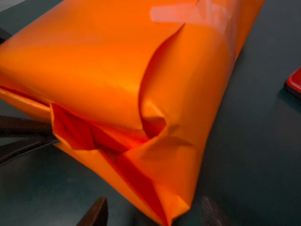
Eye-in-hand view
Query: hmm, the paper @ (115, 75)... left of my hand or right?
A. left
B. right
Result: A
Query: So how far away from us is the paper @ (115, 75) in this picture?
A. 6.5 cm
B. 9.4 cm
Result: A
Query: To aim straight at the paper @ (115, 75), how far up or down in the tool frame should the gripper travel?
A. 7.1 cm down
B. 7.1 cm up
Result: B
